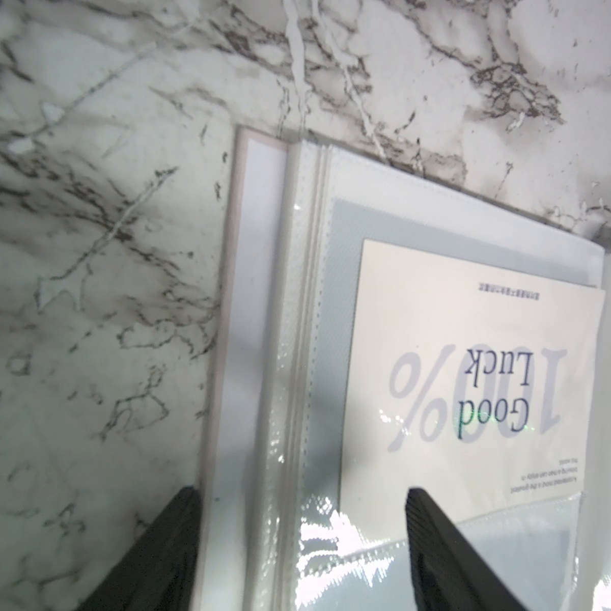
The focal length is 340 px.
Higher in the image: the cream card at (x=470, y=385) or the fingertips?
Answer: the cream card at (x=470, y=385)
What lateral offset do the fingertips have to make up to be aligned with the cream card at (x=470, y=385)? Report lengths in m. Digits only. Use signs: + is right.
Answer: 0.065
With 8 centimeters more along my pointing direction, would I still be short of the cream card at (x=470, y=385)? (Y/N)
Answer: N
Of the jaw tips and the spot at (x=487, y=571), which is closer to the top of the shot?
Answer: the jaw tips
